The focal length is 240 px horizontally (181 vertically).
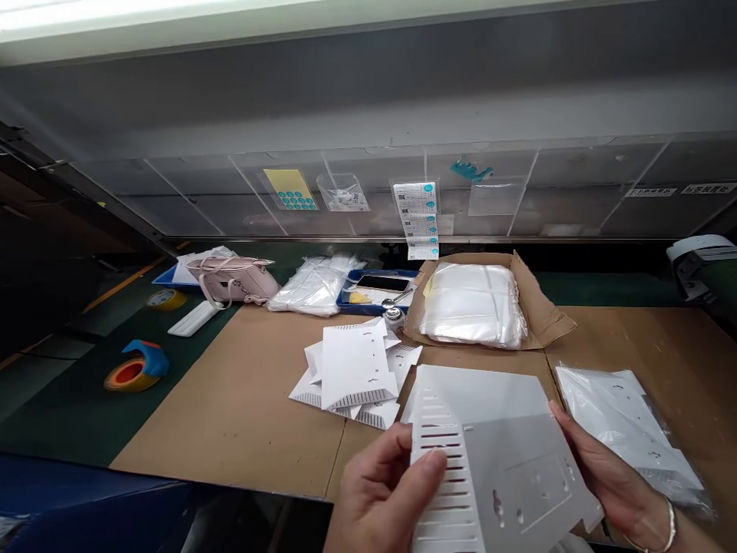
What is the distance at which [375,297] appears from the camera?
0.747 meters

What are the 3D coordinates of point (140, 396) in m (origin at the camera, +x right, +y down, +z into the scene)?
(-0.561, 0.398, 0.719)

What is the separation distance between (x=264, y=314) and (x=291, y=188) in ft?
1.651

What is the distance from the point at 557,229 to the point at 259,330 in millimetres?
912

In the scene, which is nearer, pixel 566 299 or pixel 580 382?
pixel 580 382

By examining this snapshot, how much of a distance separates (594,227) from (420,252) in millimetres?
460

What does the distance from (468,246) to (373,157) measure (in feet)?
1.901

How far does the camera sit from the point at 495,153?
1.500 feet

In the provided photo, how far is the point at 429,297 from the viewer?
693 mm

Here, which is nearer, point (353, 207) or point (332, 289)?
point (353, 207)

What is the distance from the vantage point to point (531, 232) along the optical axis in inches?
23.61

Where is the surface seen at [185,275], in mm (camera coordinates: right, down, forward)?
(-656, -5, 1021)

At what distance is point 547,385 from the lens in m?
0.481

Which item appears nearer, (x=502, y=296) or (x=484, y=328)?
(x=484, y=328)

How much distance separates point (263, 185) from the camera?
26.13 inches

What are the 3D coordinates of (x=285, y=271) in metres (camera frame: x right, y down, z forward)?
(-0.312, -0.023, 1.011)

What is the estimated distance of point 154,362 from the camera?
76.8 centimetres

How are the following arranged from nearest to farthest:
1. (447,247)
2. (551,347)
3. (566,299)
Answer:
(551,347)
(566,299)
(447,247)

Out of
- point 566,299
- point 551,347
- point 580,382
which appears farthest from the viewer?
point 566,299

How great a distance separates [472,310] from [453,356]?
0.158m

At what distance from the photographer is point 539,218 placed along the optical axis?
0.557 m

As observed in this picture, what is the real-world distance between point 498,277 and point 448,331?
265mm

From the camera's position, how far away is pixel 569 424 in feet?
0.746
